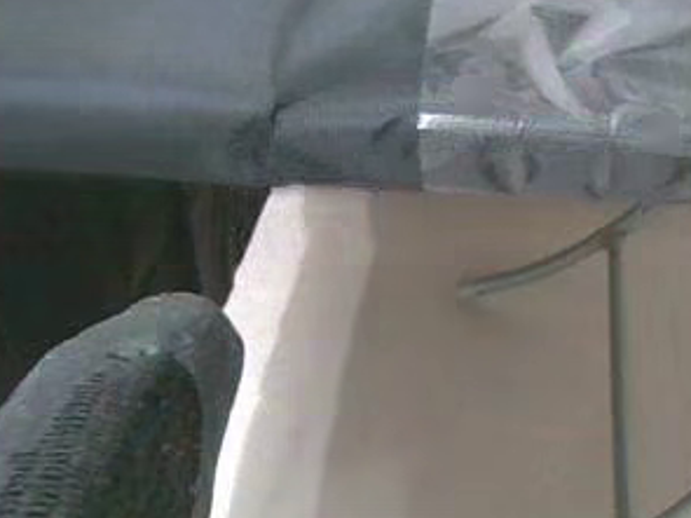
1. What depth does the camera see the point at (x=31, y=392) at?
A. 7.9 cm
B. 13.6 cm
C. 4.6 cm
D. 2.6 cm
A. 7.9 cm
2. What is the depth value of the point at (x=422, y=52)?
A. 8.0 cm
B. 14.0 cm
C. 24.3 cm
C. 24.3 cm
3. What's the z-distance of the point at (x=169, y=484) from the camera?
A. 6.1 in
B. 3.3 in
B. 3.3 in
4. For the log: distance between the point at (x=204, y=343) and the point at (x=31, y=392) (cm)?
1.6 cm
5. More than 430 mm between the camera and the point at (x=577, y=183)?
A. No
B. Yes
A. No
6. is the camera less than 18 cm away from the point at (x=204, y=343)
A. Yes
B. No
A. Yes
